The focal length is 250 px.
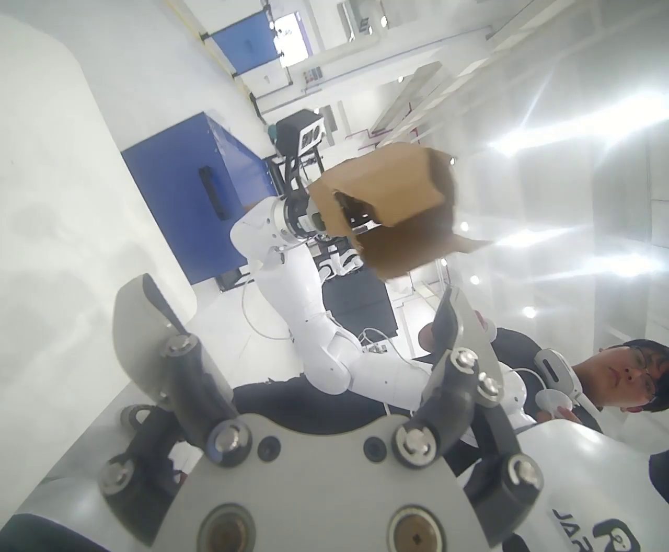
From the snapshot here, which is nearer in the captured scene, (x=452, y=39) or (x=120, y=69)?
(x=120, y=69)

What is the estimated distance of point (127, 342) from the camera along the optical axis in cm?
8.0

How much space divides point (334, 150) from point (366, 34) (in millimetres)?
2744

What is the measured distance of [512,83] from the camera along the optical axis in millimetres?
4616

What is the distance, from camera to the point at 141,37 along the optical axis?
1.918 metres

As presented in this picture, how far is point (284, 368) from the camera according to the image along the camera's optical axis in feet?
8.948

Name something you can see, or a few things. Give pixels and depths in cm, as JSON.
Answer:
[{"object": "carton", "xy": [389, 209], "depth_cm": 16.3}]

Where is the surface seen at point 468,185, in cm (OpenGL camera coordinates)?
(371.7, 232.0, -634.4)

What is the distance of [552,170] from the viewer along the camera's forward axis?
4.437 m

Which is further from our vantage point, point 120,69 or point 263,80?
point 263,80

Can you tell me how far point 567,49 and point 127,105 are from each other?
6.264m

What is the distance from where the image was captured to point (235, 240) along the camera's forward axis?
0.404 m

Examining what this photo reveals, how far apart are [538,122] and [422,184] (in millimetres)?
6483

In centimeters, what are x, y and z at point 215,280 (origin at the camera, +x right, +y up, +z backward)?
(-88.4, -4.3, -199.9)

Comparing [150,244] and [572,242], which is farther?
[572,242]

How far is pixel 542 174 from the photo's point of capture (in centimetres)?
461.8

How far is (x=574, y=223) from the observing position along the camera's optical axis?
4349mm

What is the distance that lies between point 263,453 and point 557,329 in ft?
23.941
